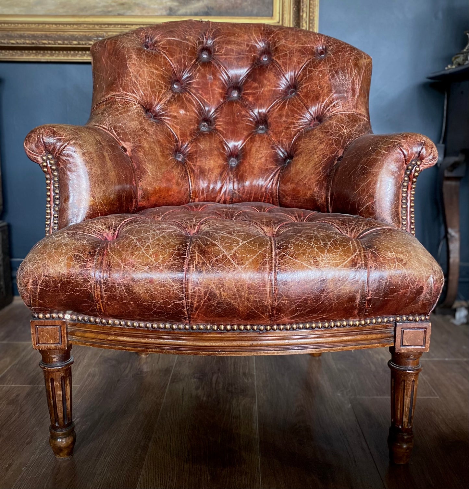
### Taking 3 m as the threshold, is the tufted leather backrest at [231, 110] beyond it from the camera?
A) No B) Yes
A

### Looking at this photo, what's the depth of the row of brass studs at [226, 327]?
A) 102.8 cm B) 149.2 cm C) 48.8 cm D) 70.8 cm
A

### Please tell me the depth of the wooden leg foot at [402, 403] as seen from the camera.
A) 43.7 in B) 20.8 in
A

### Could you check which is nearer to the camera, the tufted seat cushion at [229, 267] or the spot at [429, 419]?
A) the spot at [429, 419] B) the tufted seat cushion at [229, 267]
B

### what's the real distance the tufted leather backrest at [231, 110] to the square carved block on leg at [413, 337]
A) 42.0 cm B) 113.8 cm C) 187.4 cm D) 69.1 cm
D

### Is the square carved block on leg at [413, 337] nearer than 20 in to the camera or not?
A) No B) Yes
A

